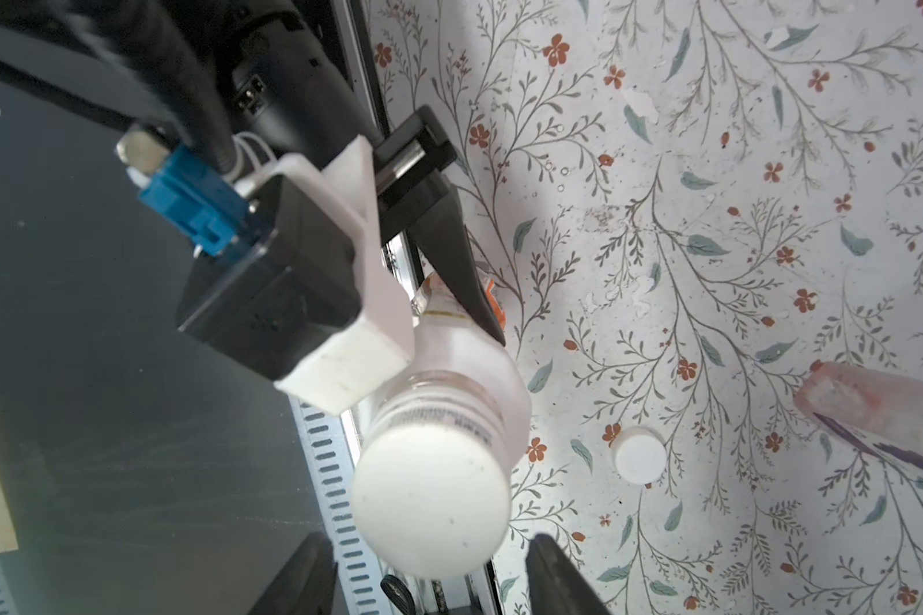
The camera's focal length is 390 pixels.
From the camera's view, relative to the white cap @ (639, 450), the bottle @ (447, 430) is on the left.
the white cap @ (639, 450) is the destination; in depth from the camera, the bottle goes farther
